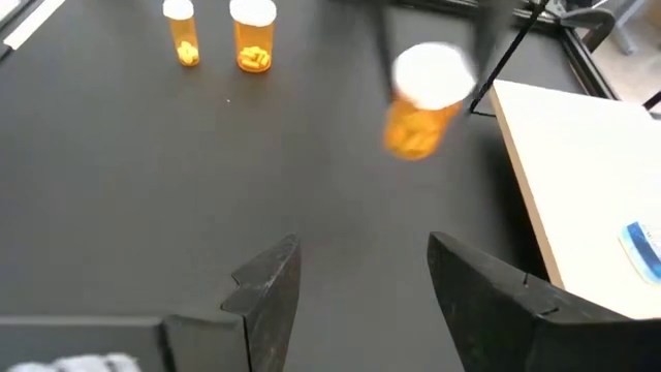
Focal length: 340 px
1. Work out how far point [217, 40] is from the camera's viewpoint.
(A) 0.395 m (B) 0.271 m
A
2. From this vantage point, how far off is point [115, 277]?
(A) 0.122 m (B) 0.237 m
B
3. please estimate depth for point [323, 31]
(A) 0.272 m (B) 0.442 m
B
